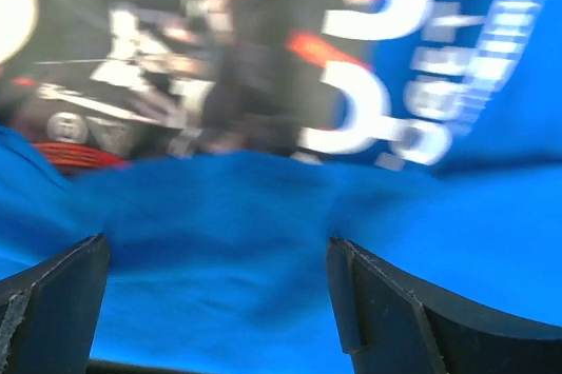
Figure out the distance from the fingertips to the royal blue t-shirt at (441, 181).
85 mm
